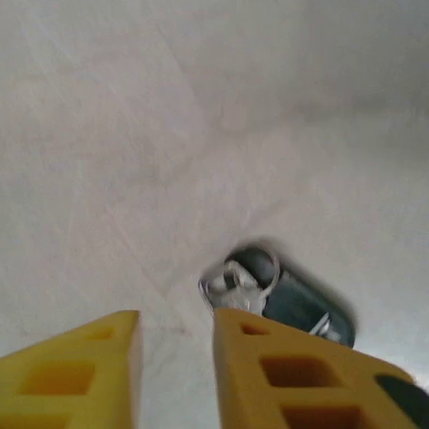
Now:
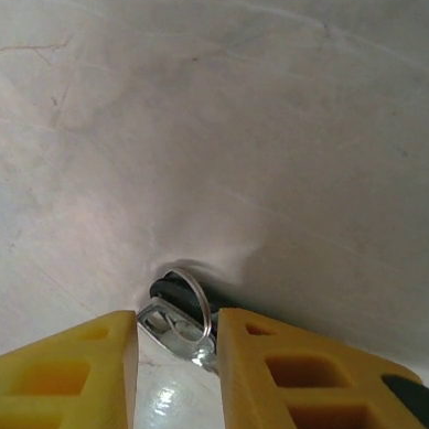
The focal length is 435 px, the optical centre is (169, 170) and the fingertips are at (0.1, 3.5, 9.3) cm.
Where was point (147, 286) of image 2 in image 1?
[222, 255]
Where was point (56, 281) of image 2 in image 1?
[130, 247]
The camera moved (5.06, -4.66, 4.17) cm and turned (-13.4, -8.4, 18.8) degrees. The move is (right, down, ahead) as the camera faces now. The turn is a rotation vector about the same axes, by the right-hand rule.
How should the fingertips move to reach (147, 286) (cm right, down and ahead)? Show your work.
In image 1: (222, 255)
Lens distortion: small
Corrected for the turn = (222, 255) rotated by (13.4, 8.4, -18.8) degrees = (295, 122)
Parallax in y = 122 - 286 = -164 px
Pixels from centre = 122 - 170 = -48 px
Depth = (focal length × move down - pixels from centre × move ahead) / parallax = (435 × (-4.66) - (-48) × 4.17) / (-164) = (-2027.1 - (-200.16)) / (-164) = -1826.94 / (-164) = 11.1 cm
Right of the camera = (x - centre x) × depth / focal length = (147 - 169) × 11.1 / 435 = -0.6 cm
Down from the camera = (y - centre y) × depth / focal length = (286 - 170) × 11.1 / 435 = 3.0 cm
From the fingertips = (right, down, depth) - fingertips = (-0.6, 3.0, 11.1) - (0.1, 3.5, 9.3) = (-0.7, -0.5, 1.8) cm
Between the fingers? no
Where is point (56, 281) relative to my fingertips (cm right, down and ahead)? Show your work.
In image 1: (130, 247)
Lens distortion: small
Corrected for the turn = (130, 247) rotated by (13.4, 8.4, -18.8) degrees = (203, 144)
Parallax in x = 203 - 56 = 147 px
Pixels from centre = 203 - 169 = 34 px
Depth = (focal length × move right - pixels from centre × move ahead) / parallax = (435 × 5.06 - 34 × 4.17) / 147 = (2201.1 - 141.78) / 147 = 2059.32 / 147 = 14.0 cm
Right of the camera = (x - centre x) × depth / focal length = (56 - 169) × 14.0 / 435 = -3.6 cm
Down from the camera = (y - centre y) × depth / focal length = (281 - 170) × 14.0 / 435 = 3.6 cm
From the fingertips = (right, down, depth) - fingertips = (-3.6, 3.6, 14.0) - (0.1, 3.5, 9.3) = (-3.7, 0.1, 4.7) cm
Between the fingers? no
